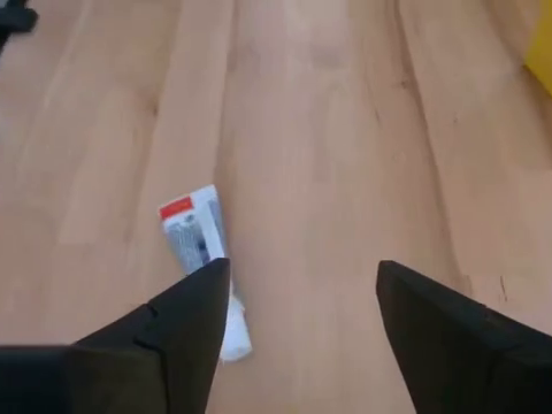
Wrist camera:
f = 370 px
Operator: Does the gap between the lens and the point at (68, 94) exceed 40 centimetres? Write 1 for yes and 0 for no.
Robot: 0
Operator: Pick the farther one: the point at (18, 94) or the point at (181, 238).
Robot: point at (18, 94)
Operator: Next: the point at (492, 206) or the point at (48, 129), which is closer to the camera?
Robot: point at (492, 206)
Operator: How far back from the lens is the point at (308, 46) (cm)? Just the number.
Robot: 28.9
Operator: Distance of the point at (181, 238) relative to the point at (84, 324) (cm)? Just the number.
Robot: 6.8
